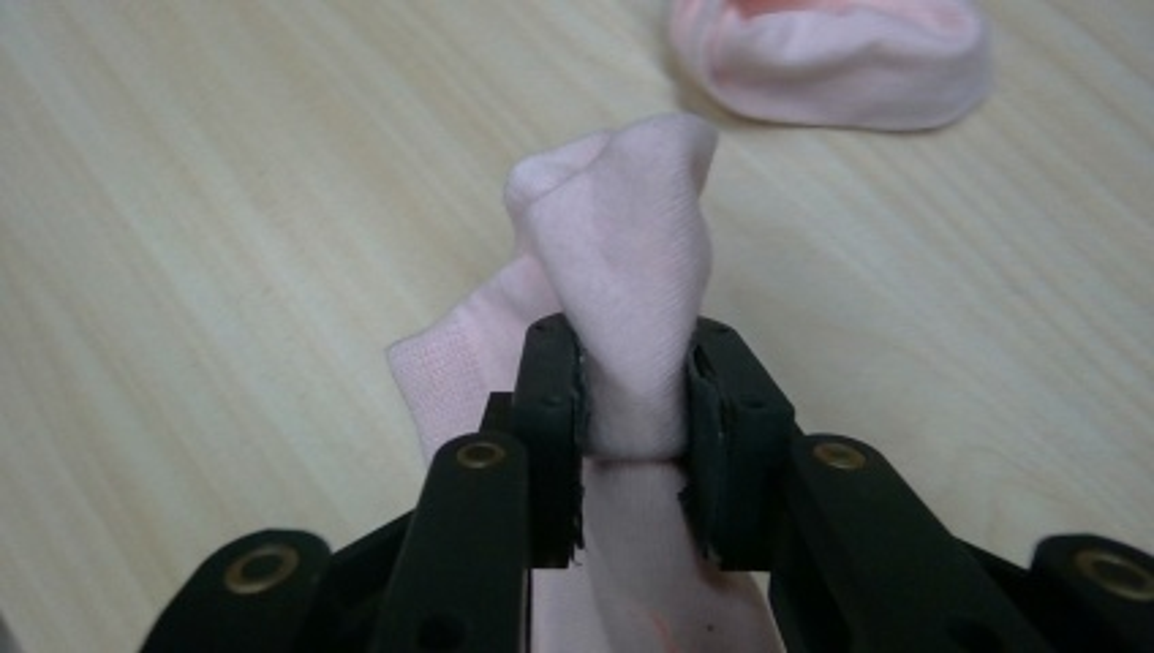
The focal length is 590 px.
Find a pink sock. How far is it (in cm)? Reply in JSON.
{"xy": [872, 63], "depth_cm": 17.3}
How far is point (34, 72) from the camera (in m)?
0.21
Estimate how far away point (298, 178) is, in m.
0.19
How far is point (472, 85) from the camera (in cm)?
18.7
